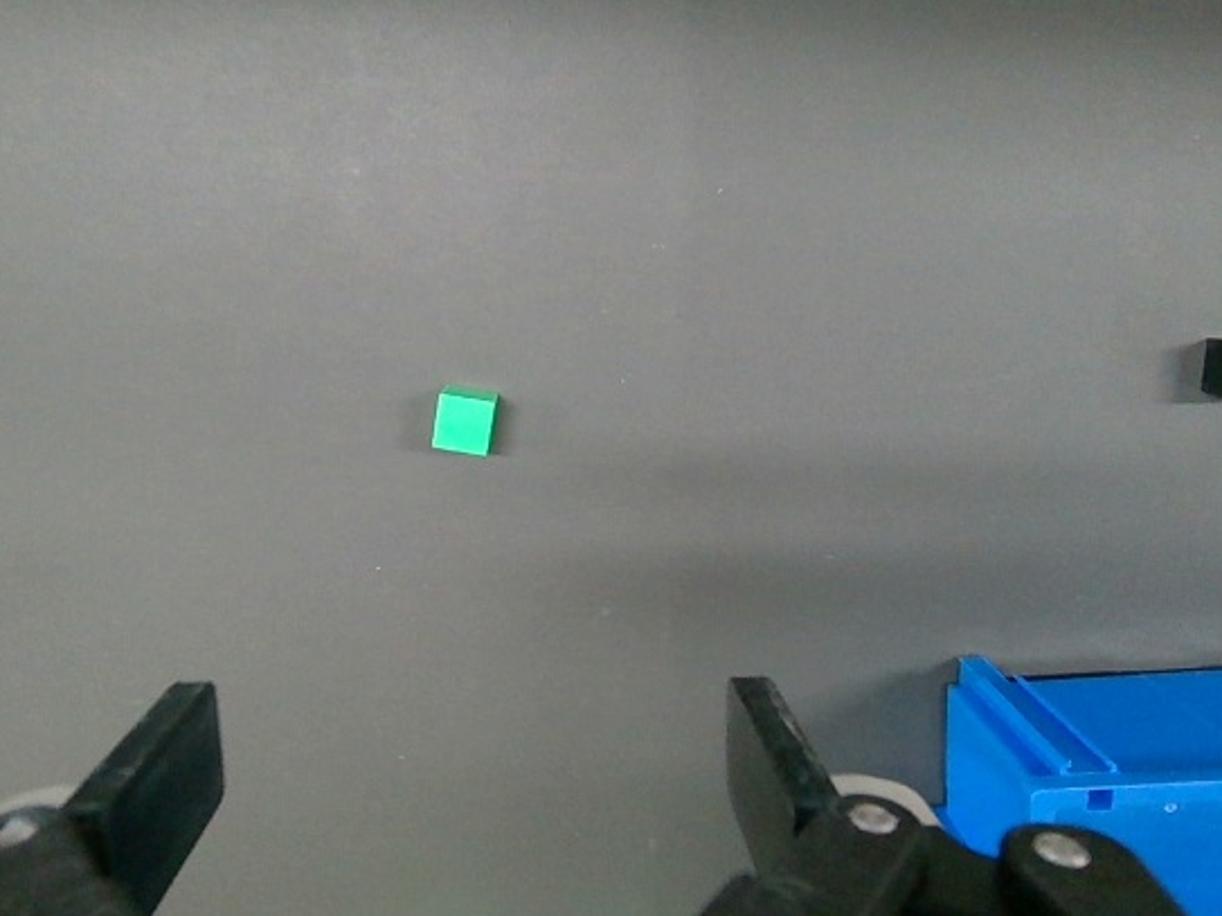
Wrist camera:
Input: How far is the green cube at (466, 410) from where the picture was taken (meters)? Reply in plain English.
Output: Seen from the camera, the green cube at (466, 410) lies at a depth of 0.549 m.
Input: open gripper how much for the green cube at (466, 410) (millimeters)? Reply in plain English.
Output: Side to side, the width of the green cube at (466, 410) is about 34 mm.
